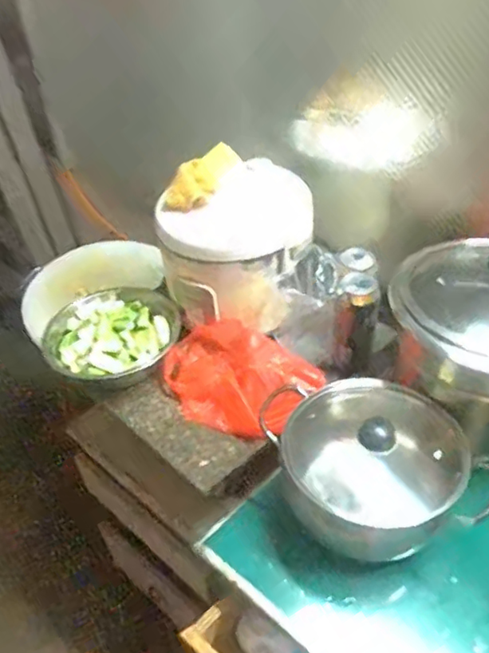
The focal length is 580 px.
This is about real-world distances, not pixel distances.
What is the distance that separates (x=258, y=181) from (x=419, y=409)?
16.99 inches

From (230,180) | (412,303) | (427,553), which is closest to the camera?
(427,553)

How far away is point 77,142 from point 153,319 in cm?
73.8

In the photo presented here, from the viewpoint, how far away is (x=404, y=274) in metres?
0.824

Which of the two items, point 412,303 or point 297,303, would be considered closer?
point 412,303

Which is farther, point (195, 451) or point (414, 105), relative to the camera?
point (414, 105)

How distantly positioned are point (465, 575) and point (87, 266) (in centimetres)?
104.0

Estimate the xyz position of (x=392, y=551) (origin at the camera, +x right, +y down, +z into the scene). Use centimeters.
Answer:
(17.2, 26.0, 65.5)

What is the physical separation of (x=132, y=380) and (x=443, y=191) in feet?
2.260

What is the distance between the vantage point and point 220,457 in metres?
0.888

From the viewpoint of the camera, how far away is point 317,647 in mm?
683

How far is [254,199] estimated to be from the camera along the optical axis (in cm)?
94.6

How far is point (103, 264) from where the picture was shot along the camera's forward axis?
1398mm

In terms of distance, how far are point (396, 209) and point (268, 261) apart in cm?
37.3

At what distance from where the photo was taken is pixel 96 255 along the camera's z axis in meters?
1.393

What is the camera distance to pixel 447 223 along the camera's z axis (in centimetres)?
118.7

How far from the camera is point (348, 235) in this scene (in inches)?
47.95

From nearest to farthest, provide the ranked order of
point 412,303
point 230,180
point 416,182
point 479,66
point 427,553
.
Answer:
point 427,553 → point 412,303 → point 230,180 → point 479,66 → point 416,182

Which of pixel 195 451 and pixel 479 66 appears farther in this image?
pixel 479 66

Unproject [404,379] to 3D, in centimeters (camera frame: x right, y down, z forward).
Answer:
(22.7, 7.6, 82.1)

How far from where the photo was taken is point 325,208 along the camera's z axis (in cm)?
117.6

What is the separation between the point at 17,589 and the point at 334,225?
151.8 cm

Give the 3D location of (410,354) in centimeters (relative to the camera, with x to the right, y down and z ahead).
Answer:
(23.0, 4.0, 81.0)
